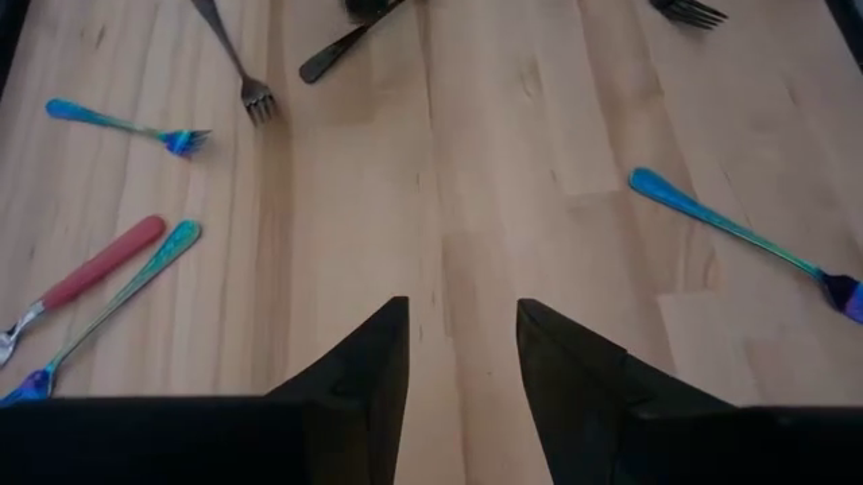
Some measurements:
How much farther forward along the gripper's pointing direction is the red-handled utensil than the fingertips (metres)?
Counting only the direction the gripper points, the red-handled utensil is ahead of the jaw tips by 0.219m.
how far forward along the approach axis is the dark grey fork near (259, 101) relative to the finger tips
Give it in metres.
In the pointing direction, the distance still to close between the jaws and the dark grey fork near (259, 101) is 0.287m.
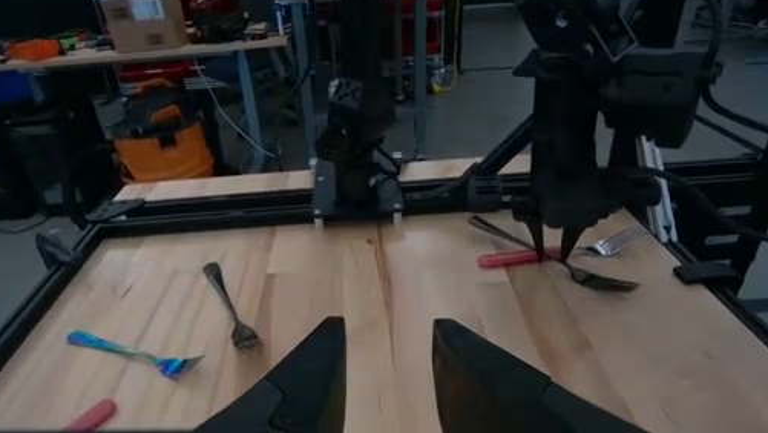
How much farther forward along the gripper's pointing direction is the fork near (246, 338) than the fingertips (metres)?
Counting only the direction the gripper points, the fork near (246, 338) is ahead of the jaw tips by 0.341m.
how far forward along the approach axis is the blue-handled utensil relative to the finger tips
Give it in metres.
In the pointing direction, the distance still to close between the jaws and the blue-handled utensil is 0.307m.
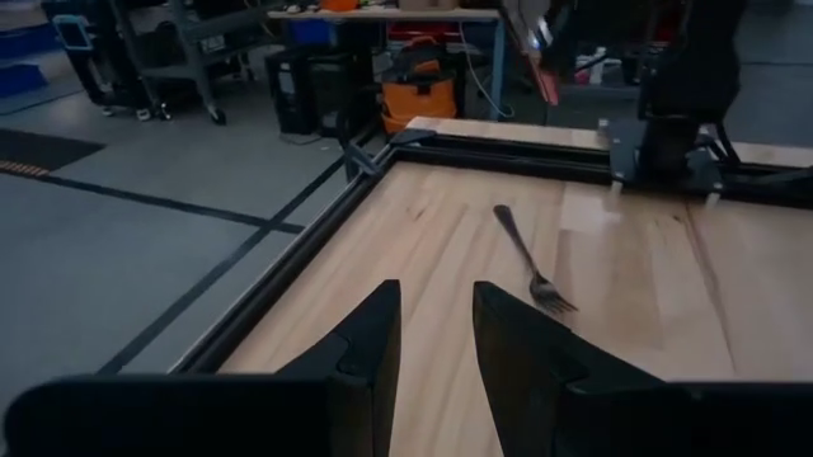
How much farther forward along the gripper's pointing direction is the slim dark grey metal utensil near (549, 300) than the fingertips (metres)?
Counting only the direction the gripper points, the slim dark grey metal utensil is ahead of the jaw tips by 0.238m.
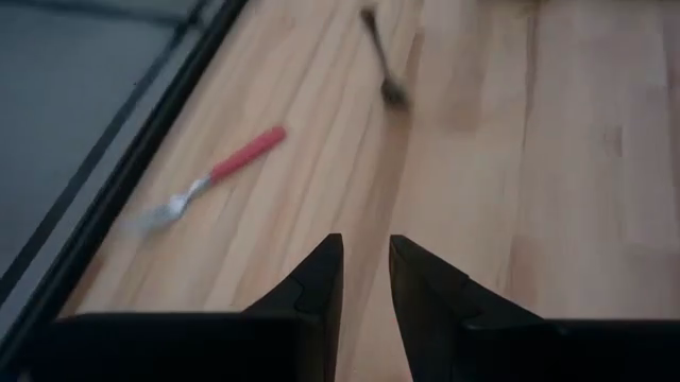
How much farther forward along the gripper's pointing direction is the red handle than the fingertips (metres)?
Counting only the direction the gripper points, the red handle is ahead of the jaw tips by 0.277m.
